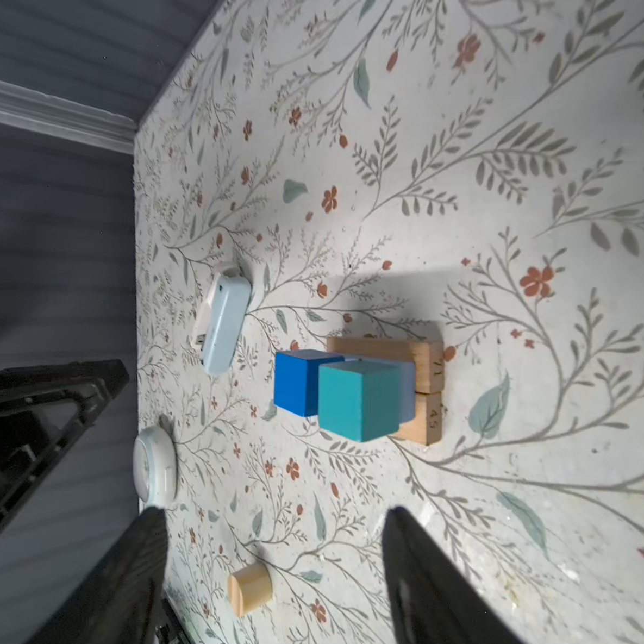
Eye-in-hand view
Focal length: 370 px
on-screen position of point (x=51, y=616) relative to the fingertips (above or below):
below
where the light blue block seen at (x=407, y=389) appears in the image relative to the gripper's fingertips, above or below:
above
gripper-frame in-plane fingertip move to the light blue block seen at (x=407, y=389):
7.0 cm to the right and 2.8 cm down
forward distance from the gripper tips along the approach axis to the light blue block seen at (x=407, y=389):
9.1 cm
